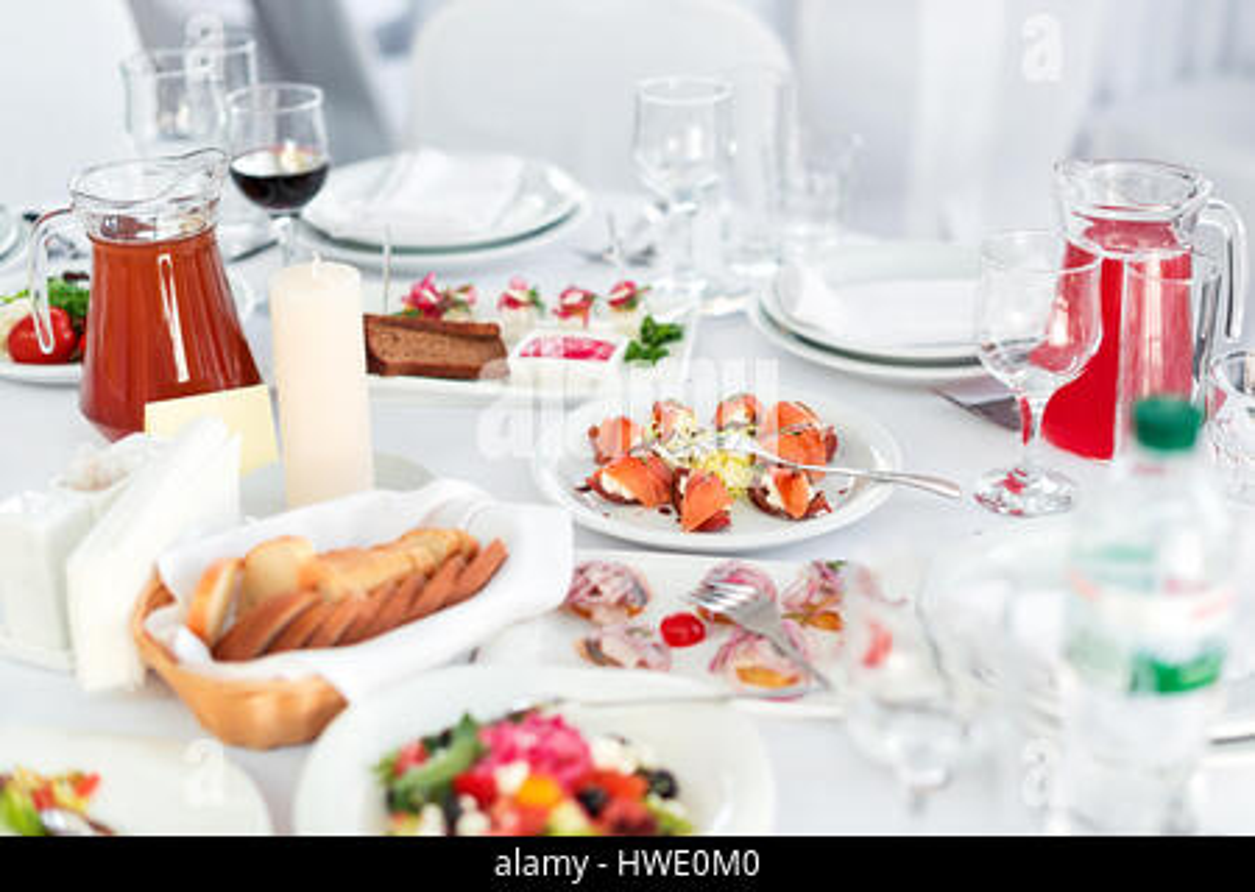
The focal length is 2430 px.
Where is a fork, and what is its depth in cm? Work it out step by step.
Pixel: (824, 469)
Opposite edges: (651, 444), (960, 489)
Span in pixels = √((960 - 651)² + (489 - 444)²) = 312 px
Real span ≈ 21.2 cm
Depth = focal length · real span / span in pixels = 2430 · 21.2 / 312 = 165.1 cm
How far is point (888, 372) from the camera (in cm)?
185.8
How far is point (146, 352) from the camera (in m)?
1.678
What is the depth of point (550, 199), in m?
2.256
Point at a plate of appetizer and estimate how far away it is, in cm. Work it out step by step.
Pixel: (534, 762)
Opposite edges: (305, 767), (768, 762)
Span in pixels = √((768 - 305)² + (767 - 762)²) = 463 px
Real span ≈ 24.6 cm
Depth = focal length · real span / span in pixels = 2430 · 24.6 / 463 = 129.1 cm
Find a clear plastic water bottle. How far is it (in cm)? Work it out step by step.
Pixel: (1147, 634)
Opposite edges: (1119, 829), (1175, 400)
Span in pixels = √((1175 - 1119)² + (829 - 400)²) = 433 px
Real span ≈ 20.8 cm
Depth = focal length · real span / span in pixels = 2430 · 20.8 / 433 = 116.7 cm
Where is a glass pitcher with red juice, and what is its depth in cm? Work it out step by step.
Pixel: (1136, 305)
Opposite edges: (1111, 455), (1164, 165)
Span in pixels = √((1164 - 1111)² + (455 - 165)²) = 295 px
Real span ≈ 20.4 cm
Depth = focal length · real span / span in pixels = 2430 · 20.4 / 295 = 168.0 cm
